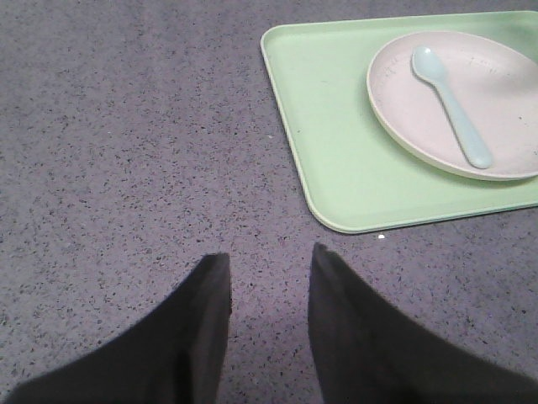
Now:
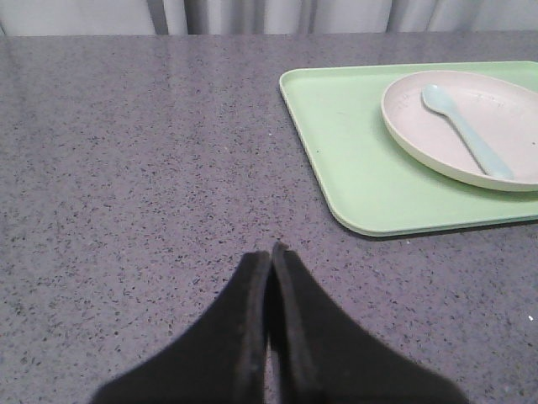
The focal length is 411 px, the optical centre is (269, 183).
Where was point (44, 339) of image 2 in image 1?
[32, 350]
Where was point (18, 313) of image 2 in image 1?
[3, 324]
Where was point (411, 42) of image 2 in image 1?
out of view
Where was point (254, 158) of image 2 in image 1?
[233, 140]
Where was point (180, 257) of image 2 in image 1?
[158, 259]
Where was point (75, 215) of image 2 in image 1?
[50, 213]
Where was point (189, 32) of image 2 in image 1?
out of view
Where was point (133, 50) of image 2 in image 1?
out of view
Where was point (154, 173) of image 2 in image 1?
[129, 161]
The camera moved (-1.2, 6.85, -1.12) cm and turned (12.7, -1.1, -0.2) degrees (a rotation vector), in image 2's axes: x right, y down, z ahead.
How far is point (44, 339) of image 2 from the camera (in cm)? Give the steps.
In image 1: (32, 350)
Lens distortion: small
With the camera's turn undone = (32, 350) rotated by (-12.7, 1.1, 0.2) degrees = (12, 465)
Shift in y = 465 - 339 = 126 px
Pixels from centre = 465 - 183 = 282 px
Depth = (focal length * move down - pixels from centre * move ahead) / shift = (411 * 6.85 - 282 * (-1.12)) / 126 = (2815.35 - (-315.84)) / 126 = 3131.19 / 126 = 24.9 cm
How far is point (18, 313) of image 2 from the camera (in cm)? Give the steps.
In image 1: (3, 324)
Lens distortion: small
With the camera's turn undone = (3, 324) rotated by (-12.7, 1.1, 0.2) degrees = (-15, 432)
Shift in y = 432 - 313 = 119 px
Pixels from centre = 432 - 183 = 249 px
Depth = (focal length * move down - pixels from centre * move ahead) / shift = (411 * 6.85 - 249 * (-1.12)) / 119 = (2815.35 - (-278.88)) / 119 = 3094.23 / 119 = 26.0 cm
